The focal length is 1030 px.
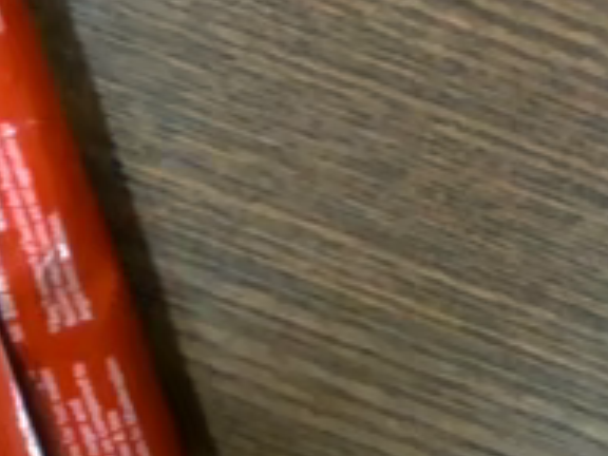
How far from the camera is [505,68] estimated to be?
0.10 metres

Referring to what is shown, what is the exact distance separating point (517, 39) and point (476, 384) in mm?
33

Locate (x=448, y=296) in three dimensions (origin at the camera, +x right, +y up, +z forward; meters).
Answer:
(0.014, -0.007, 0.101)

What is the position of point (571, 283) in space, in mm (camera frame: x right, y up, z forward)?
(25, -5, 100)

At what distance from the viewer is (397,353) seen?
10.2cm

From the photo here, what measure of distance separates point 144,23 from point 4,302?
2.9 cm

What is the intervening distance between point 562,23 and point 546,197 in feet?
0.05

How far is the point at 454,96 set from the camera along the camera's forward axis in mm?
98

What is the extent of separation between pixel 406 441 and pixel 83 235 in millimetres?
38

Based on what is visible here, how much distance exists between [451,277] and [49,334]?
3.9 cm

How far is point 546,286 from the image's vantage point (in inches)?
3.95

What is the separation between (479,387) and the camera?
102mm

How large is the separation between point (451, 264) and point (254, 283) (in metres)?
0.02

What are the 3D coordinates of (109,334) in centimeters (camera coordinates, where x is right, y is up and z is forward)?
(-1.8, -1.0, 9.4)

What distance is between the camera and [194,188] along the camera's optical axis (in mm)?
100

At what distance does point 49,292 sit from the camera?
0.09 m

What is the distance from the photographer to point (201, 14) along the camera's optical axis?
0.319ft

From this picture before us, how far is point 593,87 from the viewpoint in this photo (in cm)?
9.7
